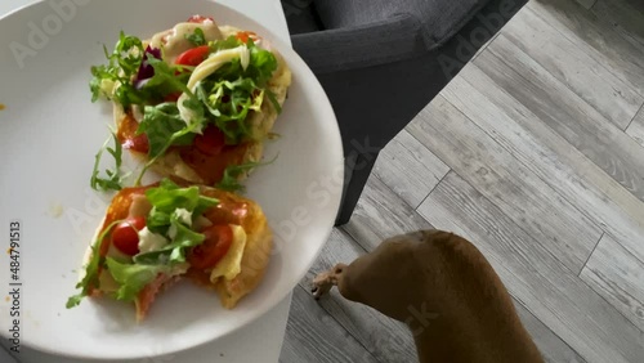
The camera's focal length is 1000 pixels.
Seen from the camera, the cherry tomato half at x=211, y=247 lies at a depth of 579 mm.
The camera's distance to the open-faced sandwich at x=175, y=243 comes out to 569 mm.
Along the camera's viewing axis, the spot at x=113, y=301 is 575 mm out.
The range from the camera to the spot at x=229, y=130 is 637 mm.
